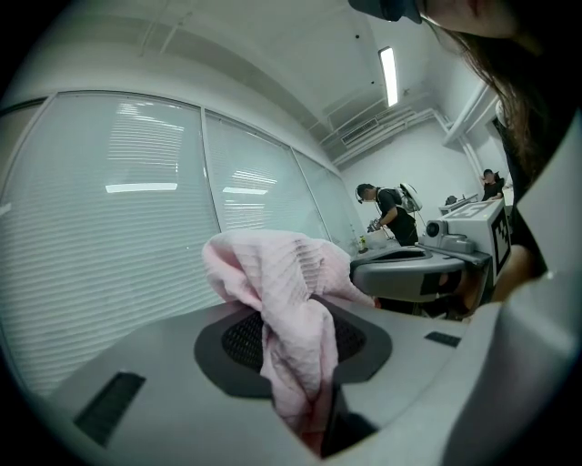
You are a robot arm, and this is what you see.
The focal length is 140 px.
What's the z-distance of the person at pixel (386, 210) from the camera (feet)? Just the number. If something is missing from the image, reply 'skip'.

4.7

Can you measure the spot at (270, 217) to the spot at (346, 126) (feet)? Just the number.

9.6

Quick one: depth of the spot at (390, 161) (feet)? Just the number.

8.4

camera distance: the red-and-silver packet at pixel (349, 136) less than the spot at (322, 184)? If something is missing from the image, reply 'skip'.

skip

